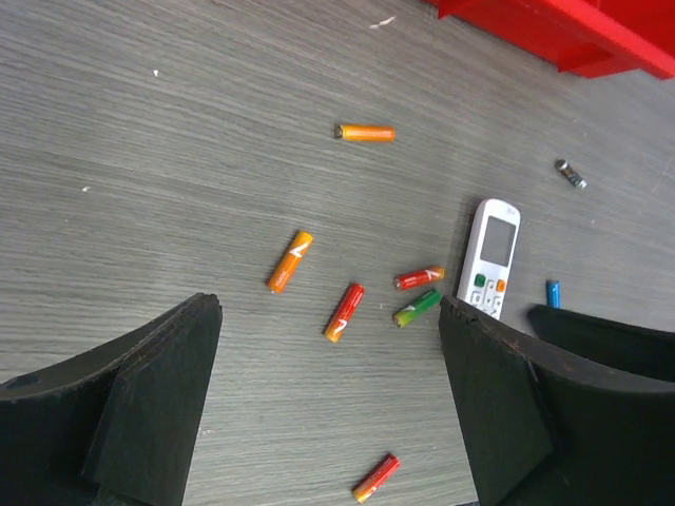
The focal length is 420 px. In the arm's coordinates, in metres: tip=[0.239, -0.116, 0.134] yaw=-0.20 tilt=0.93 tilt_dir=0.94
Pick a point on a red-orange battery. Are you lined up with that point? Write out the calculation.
Red-orange battery: at (352, 297)
Where the gripper would land if lowered straight down: (234, 274)
Gap right in the image ~ 0.079 m
Gap up in the image ~ -0.020 m
Image right, in the arm's axes = (cos(yaw), sin(yaw)) = (cos(-0.20), sin(-0.20)) = (0.980, -0.199)
Image up, in the arm's axes = (-sin(yaw), cos(yaw)) = (0.199, 0.980)
Move = gap right * image right + gap up * image up = 0.079 * (0.980, -0.199) + (-0.020) * (0.199, 0.980) = (0.073, -0.035) m
New position = tip + move = (0.239, -0.116) + (0.073, -0.035) = (0.312, -0.151) m
Distance to move = sqrt(0.073**2 + (-0.035)**2) = 0.081 m
Lined up (within 0.02 m)? 0.081 >= 0.02, so no
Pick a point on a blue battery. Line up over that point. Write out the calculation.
Blue battery: at (552, 285)
Where the gripper would land if lowered straight down: (234, 274)
Gap right in the image ~ 0.309 m
Gap up in the image ~ -0.027 m
Image right, in the arm's axes = (cos(yaw), sin(yaw)) = (cos(-0.20), sin(-0.20)) = (0.980, -0.199)
Image up, in the arm's axes = (-sin(yaw), cos(yaw)) = (0.199, 0.980)
Move = gap right * image right + gap up * image up = 0.309 * (0.980, -0.199) + (-0.027) * (0.199, 0.980) = (0.297, -0.088) m
New position = tip + move = (0.239, -0.116) + (0.297, -0.088) = (0.536, -0.204) m
Distance to move = sqrt(0.297**2 + (-0.088)**2) = 0.310 m
Lined up before moving (within 0.02 m)? 0.310 >= 0.02, so no
